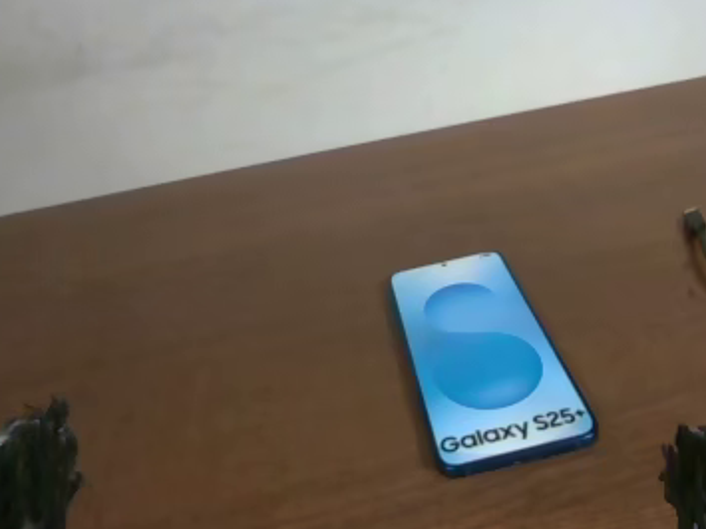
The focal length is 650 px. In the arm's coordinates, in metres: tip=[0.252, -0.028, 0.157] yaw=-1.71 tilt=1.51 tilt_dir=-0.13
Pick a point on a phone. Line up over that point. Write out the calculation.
Phone: pixel (506, 404)
Where the gripper would land: below the picture
Gap right in the picture ≈ 0.033 m
Gap up in the picture ≈ 0.164 m
Picture right, in the arm's axes = (cos(yaw), sin(yaw)) = (cos(-1.71), sin(-1.71)) = (-0.139, -0.990)
Picture up, in the arm's axes = (-sin(yaw), cos(yaw)) = (0.990, -0.139)
Move = gap right * picture right + gap up * picture up = 0.033 * (-0.139, -0.990) + 0.164 * (0.990, -0.139) = (0.158, -0.055) m
Target = tip + move = (0.252, -0.028) + (0.158, -0.055) = (0.410, -0.083) m
Distance to move = sqrt(0.158^2 + (-0.055)^2) = 0.167 m
Lined up before moving (within 0.02 m)? 0.167 >= 0.02, so no
